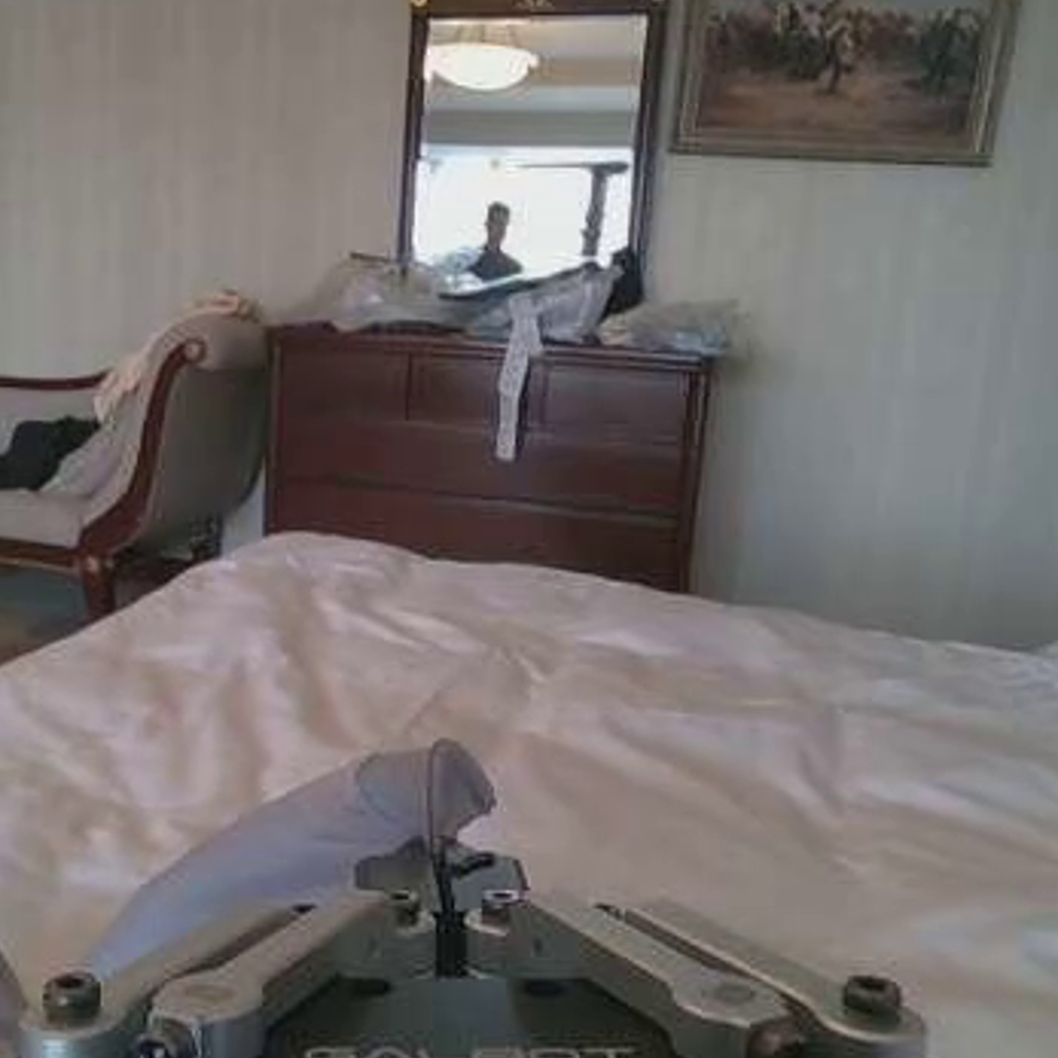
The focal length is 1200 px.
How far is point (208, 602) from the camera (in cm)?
141.6
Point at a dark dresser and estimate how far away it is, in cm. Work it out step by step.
Location: (379, 416)
Edges: (272, 431), (700, 474)
Size in the image = √((700 − 272)² + (474 − 431)²) = 430 px
Physical size ≈ 114.5 cm
Depth = focal length × physical size / size in the image = 1200 × 114.5 / 430 = 319.5 cm
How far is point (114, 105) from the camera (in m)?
3.763
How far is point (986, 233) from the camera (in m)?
3.099
